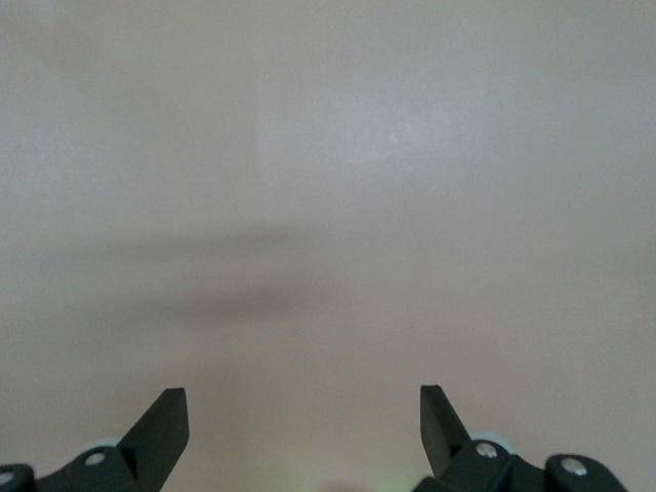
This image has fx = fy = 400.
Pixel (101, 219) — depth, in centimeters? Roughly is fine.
Approx. 61 centimeters.
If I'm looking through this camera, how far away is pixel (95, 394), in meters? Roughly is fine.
Approx. 0.66 meters.
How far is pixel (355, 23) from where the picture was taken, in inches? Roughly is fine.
Approx. 22 inches.
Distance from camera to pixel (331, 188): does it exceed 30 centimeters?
Yep.
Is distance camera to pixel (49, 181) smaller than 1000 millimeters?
Yep.
